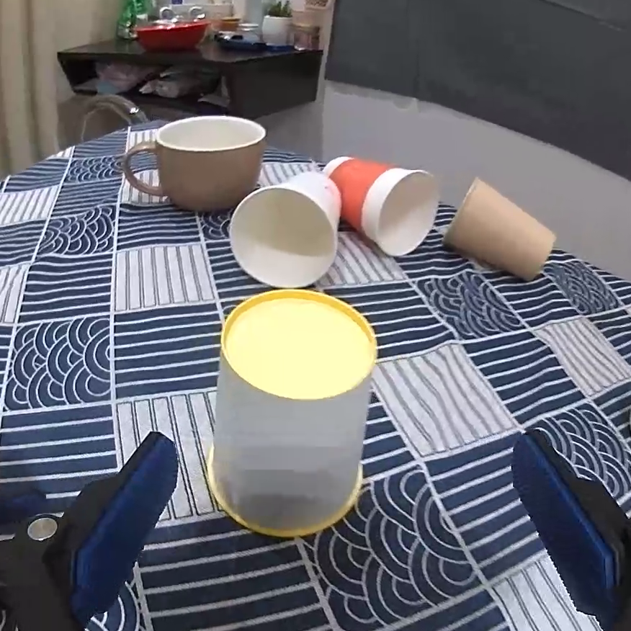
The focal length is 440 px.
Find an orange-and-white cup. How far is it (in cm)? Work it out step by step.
Pixel: (387, 200)
Endpoints: (370, 240), (385, 164)
Apparent size = √((385 − 370)² + (240 − 164)²) = 77 px
Physical size ≈ 6.3 cm
Distance = focal length × physical size / apparent size = 440 × 6.3 / 77 = 36.0 cm
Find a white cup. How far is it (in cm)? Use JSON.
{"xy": [287, 229], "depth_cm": 30.6}
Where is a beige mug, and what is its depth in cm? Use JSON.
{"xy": [207, 160], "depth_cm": 33.1}
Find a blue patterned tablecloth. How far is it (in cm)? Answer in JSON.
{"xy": [2, 355], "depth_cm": 22.1}
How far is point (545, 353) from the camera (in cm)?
30.1
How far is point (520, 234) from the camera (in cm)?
34.6
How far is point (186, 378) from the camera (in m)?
0.239
